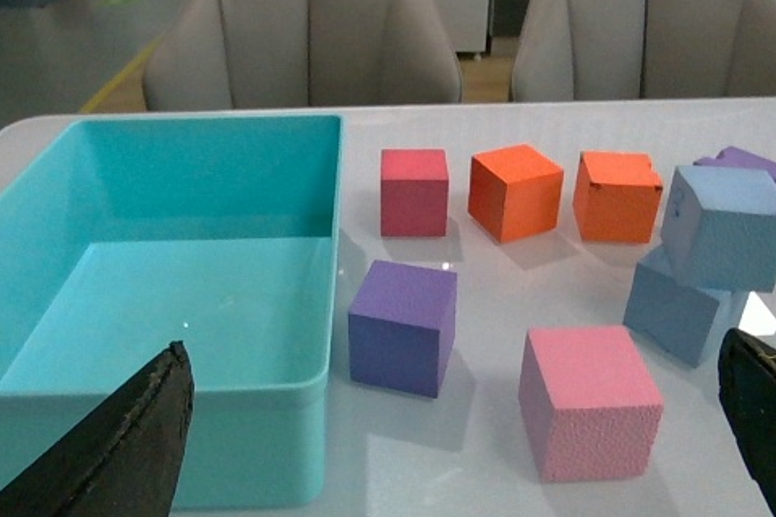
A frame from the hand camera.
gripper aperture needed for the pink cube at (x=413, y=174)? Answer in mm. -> Just about 57 mm.
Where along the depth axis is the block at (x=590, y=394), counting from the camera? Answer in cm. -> About 33.8 cm.
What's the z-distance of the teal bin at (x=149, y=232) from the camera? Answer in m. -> Around 0.589 m.
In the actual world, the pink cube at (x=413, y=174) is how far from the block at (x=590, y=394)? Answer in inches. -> Around 10.4 in, point to point.
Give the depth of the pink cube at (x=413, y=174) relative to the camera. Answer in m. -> It's roughly 0.556 m from the lens.
